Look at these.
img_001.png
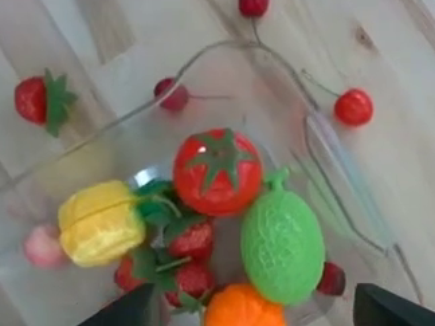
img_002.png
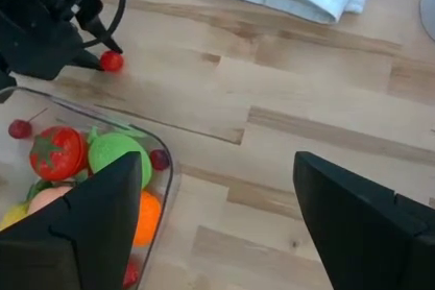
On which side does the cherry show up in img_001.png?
right

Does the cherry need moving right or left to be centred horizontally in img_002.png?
right

